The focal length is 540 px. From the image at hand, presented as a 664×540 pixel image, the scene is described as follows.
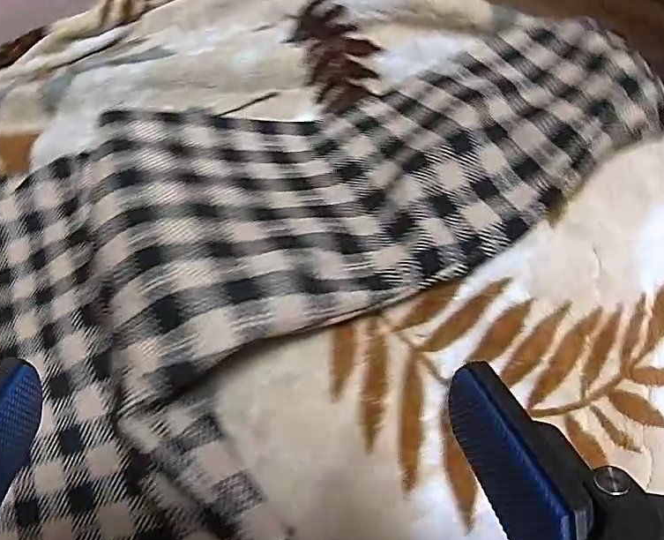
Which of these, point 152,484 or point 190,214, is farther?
point 190,214

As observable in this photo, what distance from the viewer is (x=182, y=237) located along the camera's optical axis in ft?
0.766

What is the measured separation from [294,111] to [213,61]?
0.084 meters

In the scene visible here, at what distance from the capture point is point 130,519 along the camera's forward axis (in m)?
0.175

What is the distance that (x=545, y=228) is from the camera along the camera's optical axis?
25.3cm

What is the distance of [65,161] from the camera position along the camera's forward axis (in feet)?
0.981

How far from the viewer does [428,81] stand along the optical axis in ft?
1.045

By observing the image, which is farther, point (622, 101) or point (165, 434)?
point (622, 101)

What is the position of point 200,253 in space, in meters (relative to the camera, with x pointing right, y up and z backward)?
(-0.056, 0.007, -0.229)

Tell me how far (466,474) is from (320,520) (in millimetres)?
53

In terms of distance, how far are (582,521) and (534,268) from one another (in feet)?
0.588

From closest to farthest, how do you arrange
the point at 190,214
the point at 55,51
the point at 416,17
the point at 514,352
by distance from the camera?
the point at 514,352 → the point at 190,214 → the point at 416,17 → the point at 55,51

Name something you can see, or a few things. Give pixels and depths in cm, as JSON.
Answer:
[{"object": "checked garment", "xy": [256, 223], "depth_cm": 24.9}, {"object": "leaf-print blanket", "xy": [652, 356], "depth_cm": 20.0}]

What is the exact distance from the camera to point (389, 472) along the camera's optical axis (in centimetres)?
18.5

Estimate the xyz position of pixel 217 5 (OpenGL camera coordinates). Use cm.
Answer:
(-9.6, 23.0, -42.7)

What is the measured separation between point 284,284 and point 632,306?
0.156 m

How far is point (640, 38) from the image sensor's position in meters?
0.338

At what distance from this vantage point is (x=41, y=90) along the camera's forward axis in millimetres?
379
